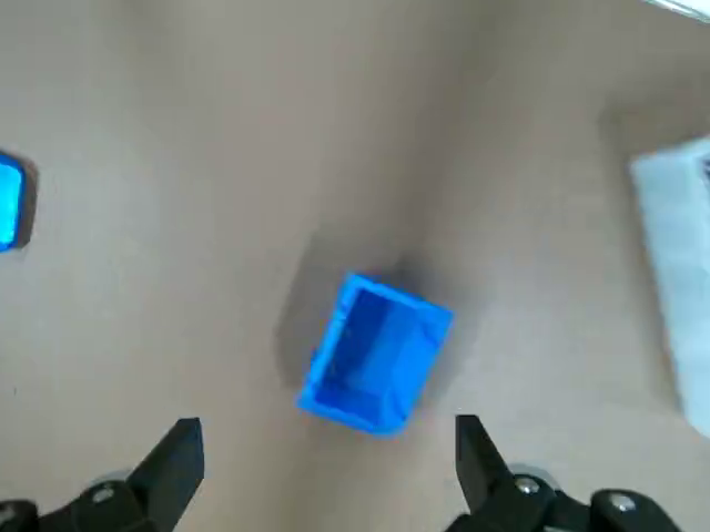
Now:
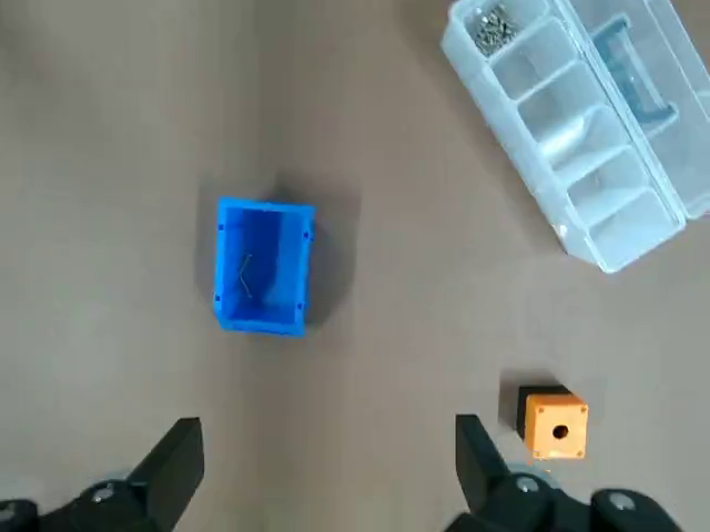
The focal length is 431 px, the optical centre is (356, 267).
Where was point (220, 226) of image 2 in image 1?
[341, 306]
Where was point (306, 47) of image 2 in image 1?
[480, 121]
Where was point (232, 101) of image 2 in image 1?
[379, 157]
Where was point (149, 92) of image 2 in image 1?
[286, 121]
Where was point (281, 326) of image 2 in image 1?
[366, 423]
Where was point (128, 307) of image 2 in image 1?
[188, 354]
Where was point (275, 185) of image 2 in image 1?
[396, 264]
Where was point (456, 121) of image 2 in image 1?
[616, 246]
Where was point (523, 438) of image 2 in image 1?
out of view
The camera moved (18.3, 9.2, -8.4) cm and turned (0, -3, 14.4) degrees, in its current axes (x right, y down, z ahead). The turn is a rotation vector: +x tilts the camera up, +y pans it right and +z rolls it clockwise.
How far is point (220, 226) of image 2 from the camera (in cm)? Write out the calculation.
In image 1: (341, 306)
Lens distortion: small
Corrected for the turn = (341, 306) rotated by (0, 3, -14.4) degrees = (374, 306)
Shift in x = 374 - 220 = 154 px
Pixels from centre = 374 - 356 = 18 px
Depth = (focal length × move right - pixels from centre × move ahead) / shift = (431 × 18.3 - 18 × (-8.4)) / 154 = (7887.3 - (-151.2)) / 154 = 8038.5 / 154 = 52.2 cm
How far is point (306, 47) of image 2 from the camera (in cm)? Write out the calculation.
In image 1: (480, 121)
Lens distortion: small
Corrected for the turn = (480, 121) rotated by (0, 3, -14.4) degrees = (463, 89)
Shift in x = 463 - 306 = 157 px
Pixels from centre = 463 - 356 = 107 px
Depth = (focal length × move right - pixels from centre × move ahead) / shift = (431 × 18.3 - 107 × (-8.4)) / 157 = (7887.3 - (-898.8)) / 157 = 8786.1 / 157 = 56.0 cm
